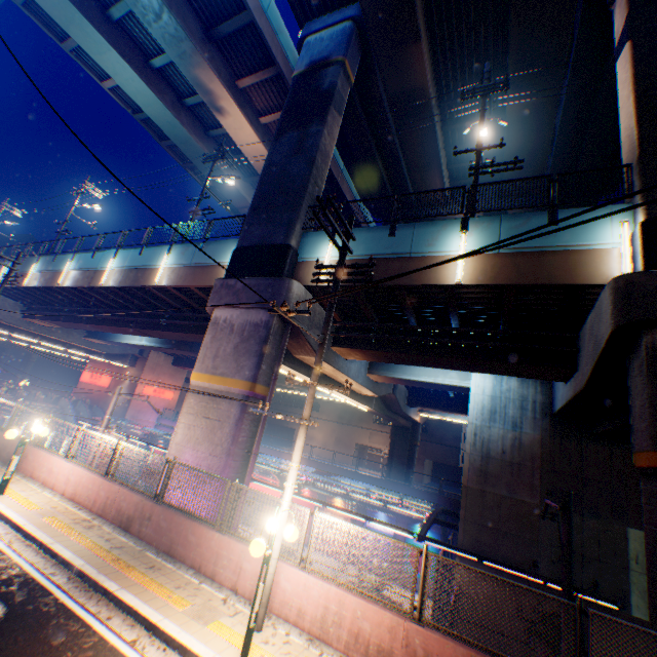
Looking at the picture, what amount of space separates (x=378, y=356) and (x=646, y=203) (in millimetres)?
12842

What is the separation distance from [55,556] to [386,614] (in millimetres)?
7735

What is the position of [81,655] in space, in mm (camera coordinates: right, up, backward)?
(-4010, -5311, -5336)

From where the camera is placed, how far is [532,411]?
52.5ft

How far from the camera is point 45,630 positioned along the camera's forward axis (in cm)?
567

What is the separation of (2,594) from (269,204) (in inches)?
559

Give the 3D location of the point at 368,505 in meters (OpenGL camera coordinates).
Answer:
(3.44, -15.42, -28.61)

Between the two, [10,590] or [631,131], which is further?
[631,131]

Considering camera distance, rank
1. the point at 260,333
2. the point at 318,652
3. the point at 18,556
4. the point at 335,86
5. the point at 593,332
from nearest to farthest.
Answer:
the point at 318,652, the point at 18,556, the point at 593,332, the point at 260,333, the point at 335,86

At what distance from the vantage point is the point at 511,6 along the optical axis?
50.1 feet

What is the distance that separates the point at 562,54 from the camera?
16.6 meters

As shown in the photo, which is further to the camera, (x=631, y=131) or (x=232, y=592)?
(x=631, y=131)

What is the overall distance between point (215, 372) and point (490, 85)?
16156 mm

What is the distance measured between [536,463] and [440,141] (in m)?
21.5

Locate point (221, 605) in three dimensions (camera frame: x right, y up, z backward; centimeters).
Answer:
(-234, -603, -716)

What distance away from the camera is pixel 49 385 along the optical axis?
68.8 meters

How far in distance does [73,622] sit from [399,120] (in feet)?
87.1

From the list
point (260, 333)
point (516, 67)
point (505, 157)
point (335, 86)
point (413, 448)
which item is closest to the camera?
point (260, 333)

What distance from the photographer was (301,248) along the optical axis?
46.0 ft

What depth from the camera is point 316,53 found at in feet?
58.1

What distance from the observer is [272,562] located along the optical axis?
6.93 m

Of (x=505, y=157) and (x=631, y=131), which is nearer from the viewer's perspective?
(x=631, y=131)

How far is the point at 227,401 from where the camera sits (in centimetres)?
1190
